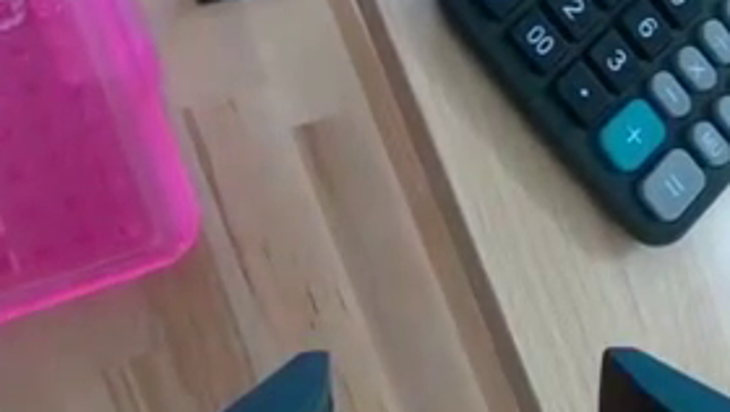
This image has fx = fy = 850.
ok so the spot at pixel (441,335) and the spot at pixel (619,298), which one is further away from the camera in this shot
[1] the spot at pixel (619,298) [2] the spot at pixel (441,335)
[2]

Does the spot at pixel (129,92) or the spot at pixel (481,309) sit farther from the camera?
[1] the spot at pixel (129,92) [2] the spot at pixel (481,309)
[1]

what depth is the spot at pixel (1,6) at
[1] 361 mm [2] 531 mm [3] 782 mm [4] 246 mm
[1]

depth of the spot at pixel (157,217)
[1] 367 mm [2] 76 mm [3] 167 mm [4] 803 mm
[1]

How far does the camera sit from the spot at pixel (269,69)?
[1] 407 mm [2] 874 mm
[1]

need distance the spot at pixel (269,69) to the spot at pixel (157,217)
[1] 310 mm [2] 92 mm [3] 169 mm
[2]

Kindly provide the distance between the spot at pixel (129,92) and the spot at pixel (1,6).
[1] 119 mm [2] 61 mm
[2]

